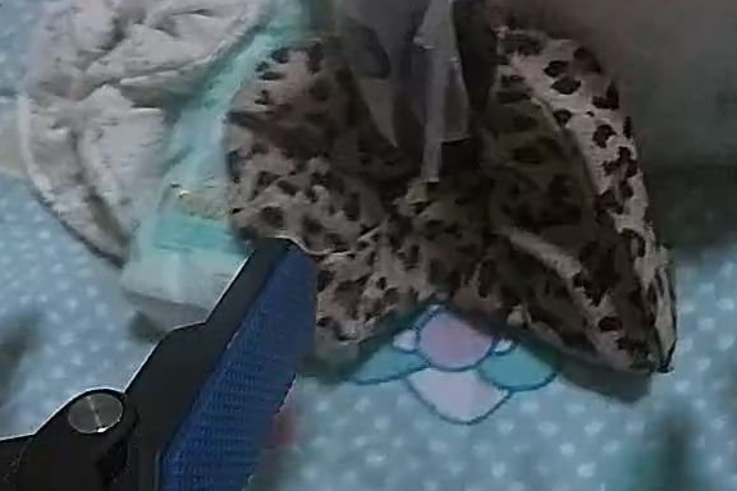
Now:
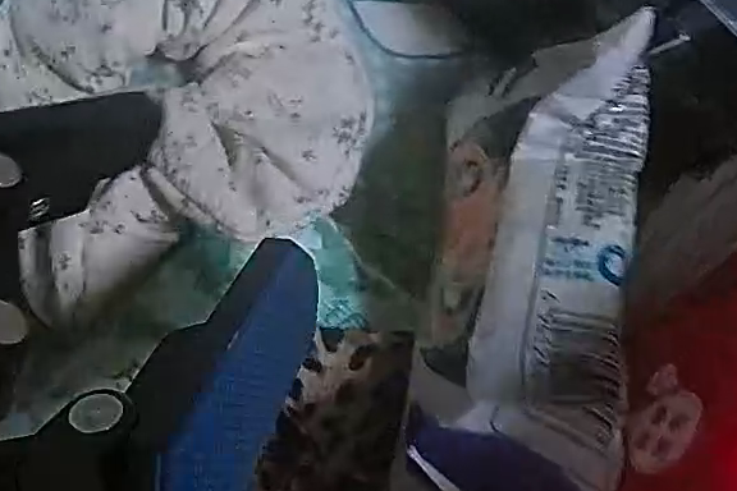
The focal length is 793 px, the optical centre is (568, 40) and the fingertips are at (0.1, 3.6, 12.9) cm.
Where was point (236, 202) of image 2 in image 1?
[184, 46]
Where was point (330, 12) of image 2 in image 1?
out of view
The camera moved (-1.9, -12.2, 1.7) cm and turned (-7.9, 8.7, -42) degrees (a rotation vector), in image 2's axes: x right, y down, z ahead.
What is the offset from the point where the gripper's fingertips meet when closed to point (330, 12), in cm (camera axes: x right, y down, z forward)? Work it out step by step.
In image 1: out of view, so can't triangulate
Depth by eye ≈ 17.0 cm
Right of the camera ≈ -5.3 cm
Down from the camera ≈ -0.6 cm
From the fingertips = (right, down, depth) - fingertips = (-5.3, -0.6, 17.0) - (0.1, 3.6, 12.9) = (-5.4, -4.2, 4.1) cm
If I closed now, would that point be between the fingertips? no
